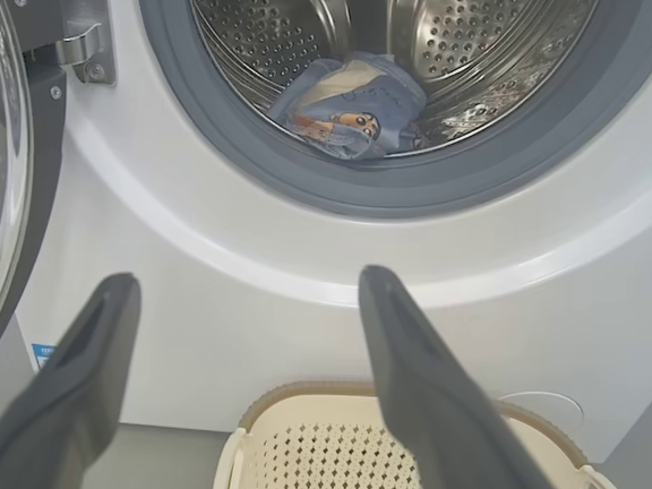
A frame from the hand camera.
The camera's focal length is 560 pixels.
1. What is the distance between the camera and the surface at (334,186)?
The distance from the camera to the surface at (334,186) is 16.0 in.
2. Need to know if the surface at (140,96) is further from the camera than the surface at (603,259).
no
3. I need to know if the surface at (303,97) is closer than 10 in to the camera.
no
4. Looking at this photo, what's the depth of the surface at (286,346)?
The surface at (286,346) sits 18.9 in from the camera.
